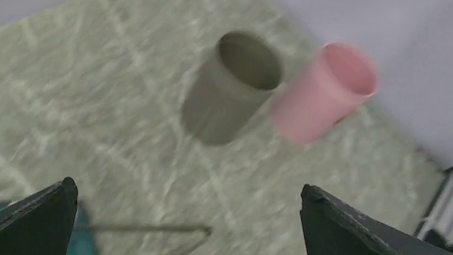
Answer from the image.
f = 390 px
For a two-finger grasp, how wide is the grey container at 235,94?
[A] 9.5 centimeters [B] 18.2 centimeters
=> [A] 9.5 centimeters
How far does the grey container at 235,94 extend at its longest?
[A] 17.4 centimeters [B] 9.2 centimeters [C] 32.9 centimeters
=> [A] 17.4 centimeters
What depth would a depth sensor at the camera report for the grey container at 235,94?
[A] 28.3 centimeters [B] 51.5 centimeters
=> [B] 51.5 centimeters
